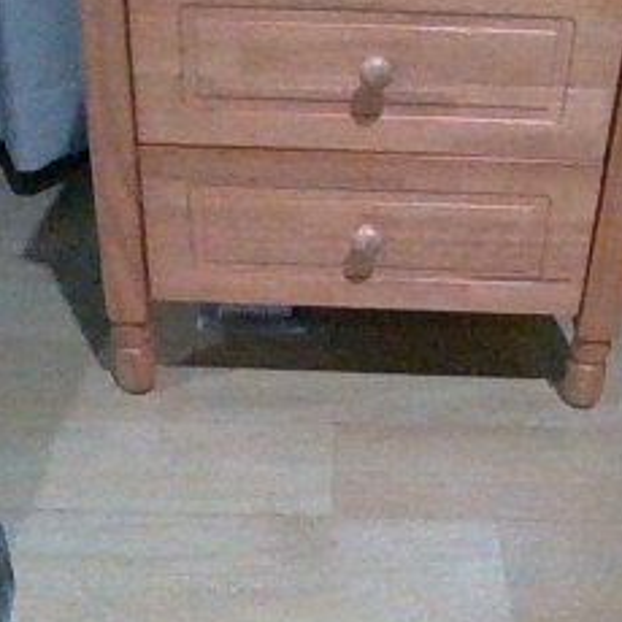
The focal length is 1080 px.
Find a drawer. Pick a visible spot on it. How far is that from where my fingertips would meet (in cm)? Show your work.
Where the fingertips would meet: at (434, 567), depth ≈ 10.2 cm
Drawer: at (266, 55), depth ≈ 81.3 cm
Ahead = object depth − fingertip depth = 81.3 − 10.2 = 71.1 cm
Right of the fingertips ≈ -6.4 cm
Down from the fingertips ≈ -23.6 cm
Distance = √(ahead² + right² + down²) = √(71.1² + (-6.4)² + (-23.6)²) = 75.2 cm
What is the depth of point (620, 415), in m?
0.989
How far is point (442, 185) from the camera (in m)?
0.865
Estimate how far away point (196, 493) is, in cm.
87.9
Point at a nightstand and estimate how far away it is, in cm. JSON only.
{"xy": [385, 1], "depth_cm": 79.1}
